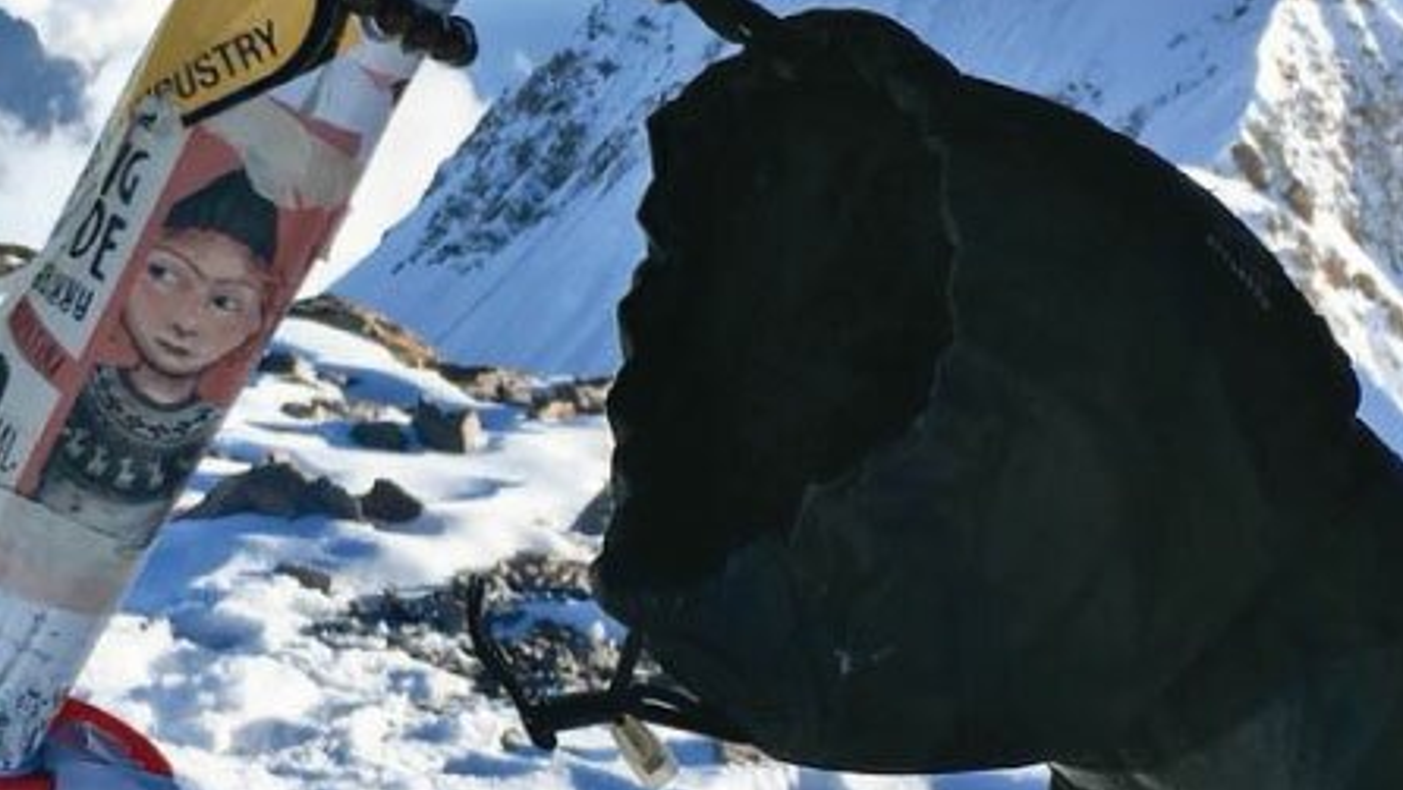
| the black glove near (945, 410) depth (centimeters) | 46.0 |
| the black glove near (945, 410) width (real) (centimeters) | 14.0 |
